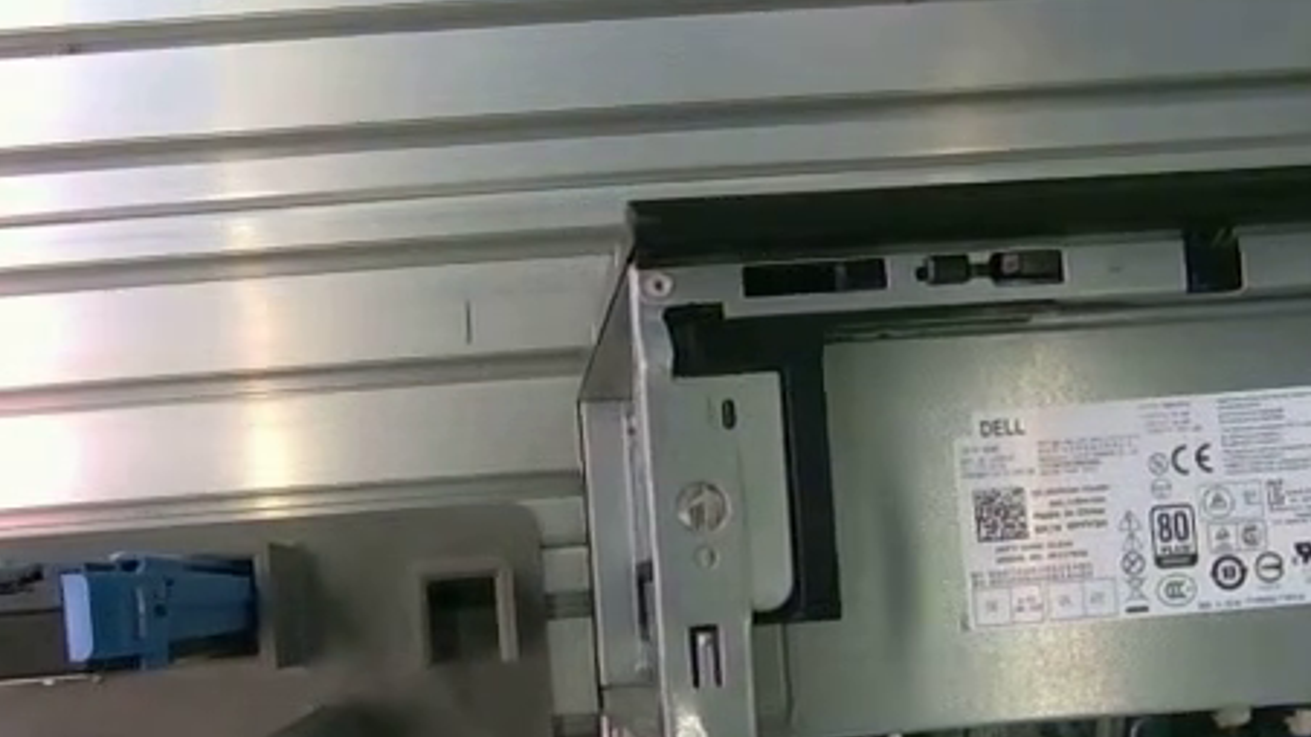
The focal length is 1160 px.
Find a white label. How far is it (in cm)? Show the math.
Position in the image: (1179, 503)
Edge pixels: (1144, 402), (1161, 616)
Span in pixels = √((1161 − 1144)² + (616 − 402)²) = 215 px
Physical span ≈ 4.2 cm
Distance = focal length × physical span ÷ span in pixels = 1160 × 4.2 ÷ 215 = 22.7 cm
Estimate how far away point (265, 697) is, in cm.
36.6
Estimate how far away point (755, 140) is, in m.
0.386
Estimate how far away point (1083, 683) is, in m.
0.221
